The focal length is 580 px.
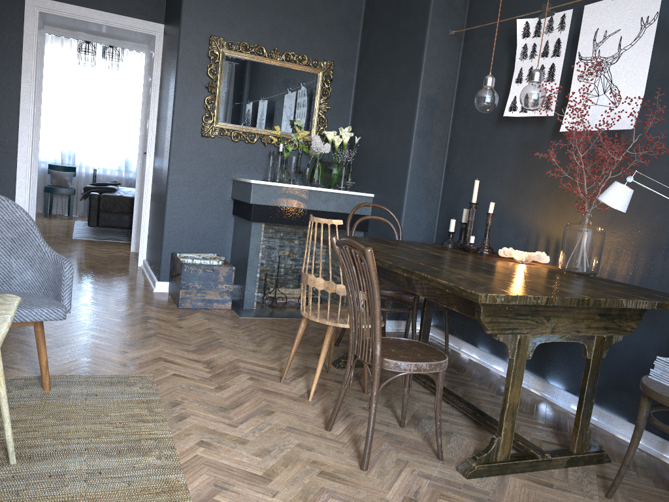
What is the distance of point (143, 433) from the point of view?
2.17 meters

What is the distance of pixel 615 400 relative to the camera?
2.79 m

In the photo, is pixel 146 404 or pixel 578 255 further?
pixel 578 255

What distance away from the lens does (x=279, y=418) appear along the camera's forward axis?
8.09ft

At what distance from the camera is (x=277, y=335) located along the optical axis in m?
3.75

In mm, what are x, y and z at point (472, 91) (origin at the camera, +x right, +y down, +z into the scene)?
(946, -1157, 3966)

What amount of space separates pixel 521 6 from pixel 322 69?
178 centimetres

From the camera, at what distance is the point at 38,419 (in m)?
2.18

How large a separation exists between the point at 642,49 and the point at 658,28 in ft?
0.50

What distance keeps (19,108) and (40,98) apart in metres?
0.98

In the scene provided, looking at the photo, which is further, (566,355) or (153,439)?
(566,355)

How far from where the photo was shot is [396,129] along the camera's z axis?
14.1 feet

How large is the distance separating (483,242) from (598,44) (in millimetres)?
1155

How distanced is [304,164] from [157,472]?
11.2 ft

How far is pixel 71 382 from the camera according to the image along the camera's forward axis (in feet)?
8.43

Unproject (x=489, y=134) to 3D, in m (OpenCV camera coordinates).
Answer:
(1.01, -0.82, 3.77)

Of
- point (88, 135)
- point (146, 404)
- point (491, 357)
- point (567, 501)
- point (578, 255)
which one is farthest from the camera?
point (88, 135)

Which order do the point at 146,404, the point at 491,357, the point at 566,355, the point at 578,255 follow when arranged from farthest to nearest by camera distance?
the point at 491,357
the point at 566,355
the point at 578,255
the point at 146,404

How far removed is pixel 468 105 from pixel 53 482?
3.35m

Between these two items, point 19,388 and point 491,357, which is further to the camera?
point 491,357

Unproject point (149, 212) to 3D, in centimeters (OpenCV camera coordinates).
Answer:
(-176, -45, 554)

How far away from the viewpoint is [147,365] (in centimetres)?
292

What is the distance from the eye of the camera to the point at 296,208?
4365 mm
